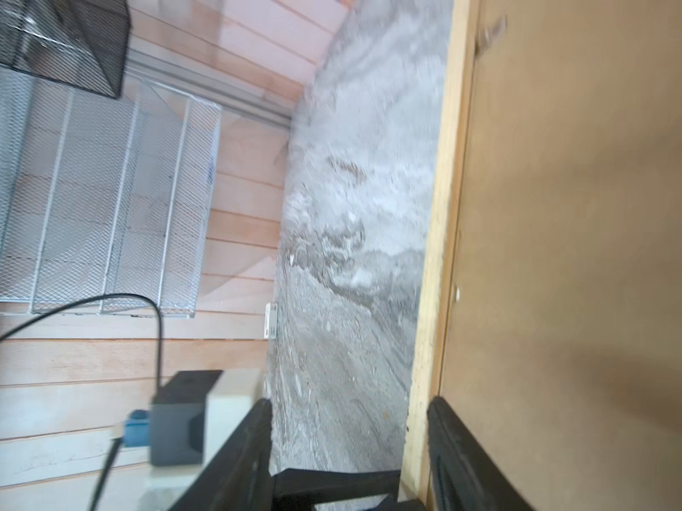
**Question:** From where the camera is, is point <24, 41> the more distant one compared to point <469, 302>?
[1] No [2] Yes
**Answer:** 2

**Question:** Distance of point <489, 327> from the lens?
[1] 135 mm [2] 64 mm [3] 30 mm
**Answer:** 1

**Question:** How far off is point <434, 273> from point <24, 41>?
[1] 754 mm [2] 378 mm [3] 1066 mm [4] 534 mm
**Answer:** 4

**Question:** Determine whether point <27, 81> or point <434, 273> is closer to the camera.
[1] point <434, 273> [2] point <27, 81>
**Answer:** 1

